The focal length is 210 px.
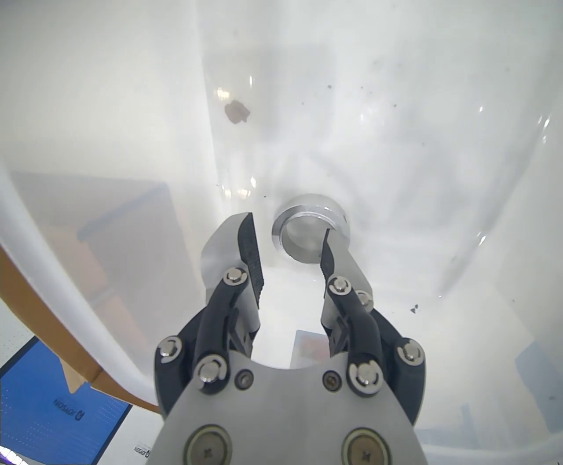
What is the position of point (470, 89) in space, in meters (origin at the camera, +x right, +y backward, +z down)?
(0.092, -0.092, -0.070)

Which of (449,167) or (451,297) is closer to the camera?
(449,167)

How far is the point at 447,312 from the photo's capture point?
0.538ft

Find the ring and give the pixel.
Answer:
(308, 207)

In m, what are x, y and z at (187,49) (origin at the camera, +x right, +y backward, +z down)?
(-0.049, -0.106, -0.098)

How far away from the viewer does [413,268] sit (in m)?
0.150

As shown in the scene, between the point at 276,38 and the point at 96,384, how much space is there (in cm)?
46.1

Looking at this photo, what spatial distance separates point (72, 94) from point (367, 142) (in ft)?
0.641

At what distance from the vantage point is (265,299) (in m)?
0.199

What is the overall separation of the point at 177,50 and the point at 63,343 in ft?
1.258

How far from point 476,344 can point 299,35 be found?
0.266m

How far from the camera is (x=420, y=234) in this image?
13.6cm

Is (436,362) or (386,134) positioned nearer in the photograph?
(386,134)

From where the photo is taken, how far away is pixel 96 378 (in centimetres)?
29.6

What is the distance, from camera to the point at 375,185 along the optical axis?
4.94 inches

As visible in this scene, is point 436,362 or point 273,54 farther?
point 436,362

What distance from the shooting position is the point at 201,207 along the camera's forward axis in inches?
6.22

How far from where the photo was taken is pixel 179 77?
0.113 meters
